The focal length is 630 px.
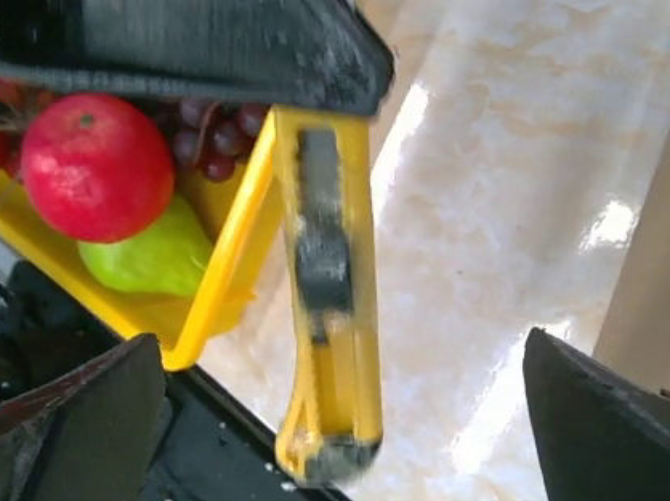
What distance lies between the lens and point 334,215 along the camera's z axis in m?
0.153

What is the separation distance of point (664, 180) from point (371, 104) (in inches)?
6.68

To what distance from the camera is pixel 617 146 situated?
30.6cm

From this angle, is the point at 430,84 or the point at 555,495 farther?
the point at 430,84

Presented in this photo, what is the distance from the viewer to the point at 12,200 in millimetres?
469

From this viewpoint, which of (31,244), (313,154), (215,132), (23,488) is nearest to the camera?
(23,488)

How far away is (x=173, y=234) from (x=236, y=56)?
26.8cm

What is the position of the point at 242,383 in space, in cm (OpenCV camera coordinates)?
(-6.2, 9.0, 42.5)

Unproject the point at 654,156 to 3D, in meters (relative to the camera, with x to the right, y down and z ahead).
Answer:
(0.155, -0.046, 0.297)

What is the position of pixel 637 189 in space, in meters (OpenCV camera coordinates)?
(0.148, -0.030, 0.302)

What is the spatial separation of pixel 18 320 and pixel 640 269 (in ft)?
1.543

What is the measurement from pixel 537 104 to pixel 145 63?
0.239m

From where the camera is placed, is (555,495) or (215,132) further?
(215,132)

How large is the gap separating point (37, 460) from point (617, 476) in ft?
0.282

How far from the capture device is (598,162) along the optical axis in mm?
310

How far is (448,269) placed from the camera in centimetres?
35.1

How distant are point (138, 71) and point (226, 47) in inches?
0.79

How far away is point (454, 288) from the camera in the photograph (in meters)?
0.350

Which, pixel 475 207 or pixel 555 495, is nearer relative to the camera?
pixel 555 495

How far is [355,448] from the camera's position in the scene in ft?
0.589

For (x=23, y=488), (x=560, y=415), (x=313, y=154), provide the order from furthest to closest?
(x=313, y=154), (x=560, y=415), (x=23, y=488)

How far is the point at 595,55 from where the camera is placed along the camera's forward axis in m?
0.309

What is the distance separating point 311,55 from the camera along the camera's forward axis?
0.133 meters
